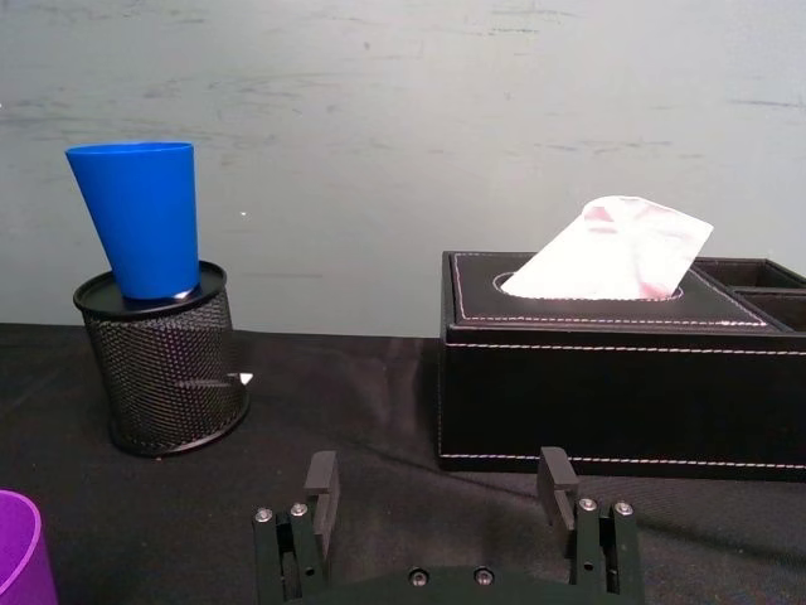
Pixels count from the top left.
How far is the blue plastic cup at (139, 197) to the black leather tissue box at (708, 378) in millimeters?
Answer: 310
